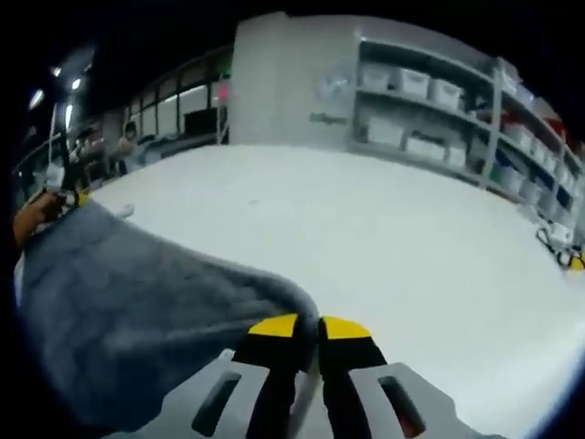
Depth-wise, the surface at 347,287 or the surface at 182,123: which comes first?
surface at 347,287

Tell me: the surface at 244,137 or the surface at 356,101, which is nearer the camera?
surface at 356,101

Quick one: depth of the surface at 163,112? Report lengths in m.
2.91

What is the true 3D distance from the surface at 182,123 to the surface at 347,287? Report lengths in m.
4.47

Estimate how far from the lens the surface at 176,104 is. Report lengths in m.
2.79

